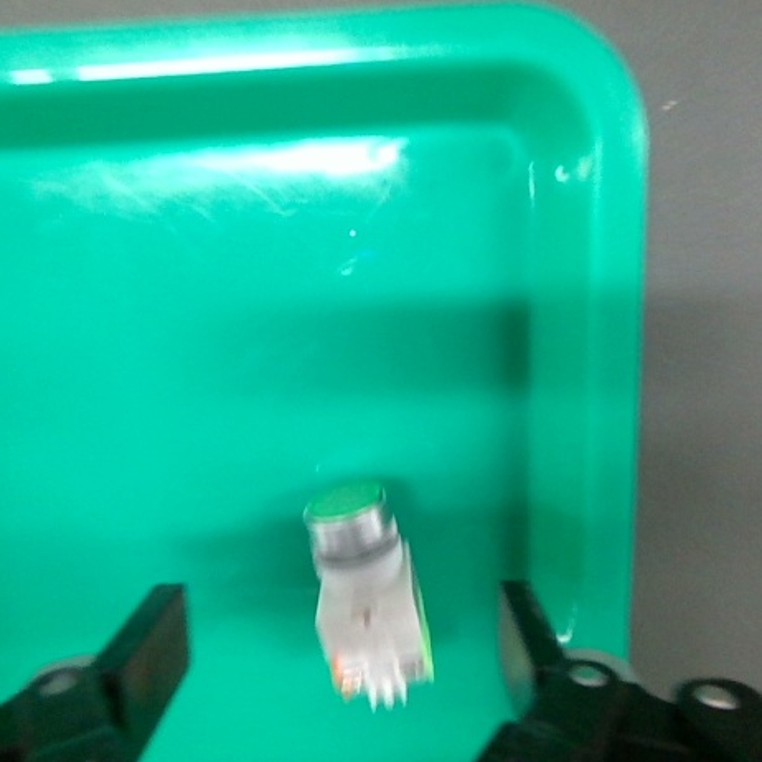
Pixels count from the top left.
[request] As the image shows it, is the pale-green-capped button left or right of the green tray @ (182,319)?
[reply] right
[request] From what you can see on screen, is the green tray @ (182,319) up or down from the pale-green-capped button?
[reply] up
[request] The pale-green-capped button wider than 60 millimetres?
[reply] no
